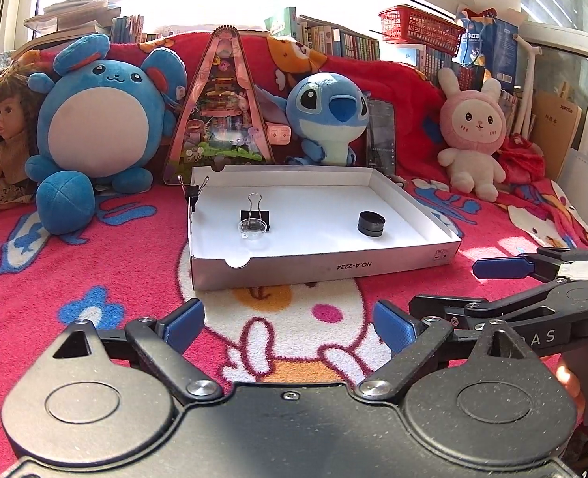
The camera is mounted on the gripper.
> Report the depth value at the surface at (401, 460).
About 0.038 metres
> How far into the scene is the surface at (479, 158), counting from the camera?
About 0.547 metres
> I need the actual distance from the surface at (351, 405) to the surface at (212, 253), not the on-screen one.
About 0.244 metres
> How much distance separates the camera from the surface at (321, 358)?
About 0.201 metres
